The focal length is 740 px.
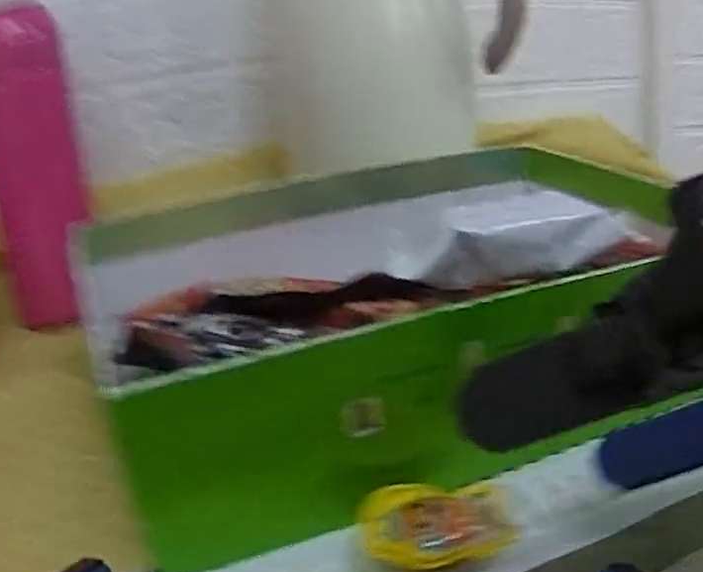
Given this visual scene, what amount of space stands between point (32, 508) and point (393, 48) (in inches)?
12.48

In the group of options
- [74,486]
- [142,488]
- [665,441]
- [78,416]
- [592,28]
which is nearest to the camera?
[665,441]

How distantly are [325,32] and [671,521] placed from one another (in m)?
0.333

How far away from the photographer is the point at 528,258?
28.8 centimetres

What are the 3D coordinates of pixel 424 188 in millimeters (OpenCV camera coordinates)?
(42, -58, 433)

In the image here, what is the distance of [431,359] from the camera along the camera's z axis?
0.222 m

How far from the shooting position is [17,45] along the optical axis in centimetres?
37.2

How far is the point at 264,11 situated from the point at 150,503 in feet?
1.306

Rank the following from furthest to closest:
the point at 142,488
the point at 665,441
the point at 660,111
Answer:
the point at 660,111
the point at 142,488
the point at 665,441

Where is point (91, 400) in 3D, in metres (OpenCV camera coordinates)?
(-0.120, 0.050, 0.324)

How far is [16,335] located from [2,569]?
0.719 ft

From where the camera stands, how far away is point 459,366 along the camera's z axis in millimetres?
227

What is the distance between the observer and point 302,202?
40.6cm

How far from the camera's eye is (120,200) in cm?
49.5

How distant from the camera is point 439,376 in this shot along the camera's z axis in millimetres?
224

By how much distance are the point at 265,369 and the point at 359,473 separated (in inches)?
1.95

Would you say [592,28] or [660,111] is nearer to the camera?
[592,28]

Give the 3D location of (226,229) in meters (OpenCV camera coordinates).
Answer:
(-0.067, -0.031, 0.394)

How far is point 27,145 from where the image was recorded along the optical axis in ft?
1.274

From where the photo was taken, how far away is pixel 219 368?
19.7 centimetres

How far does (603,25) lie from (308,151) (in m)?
0.332

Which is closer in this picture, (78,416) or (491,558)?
(491,558)
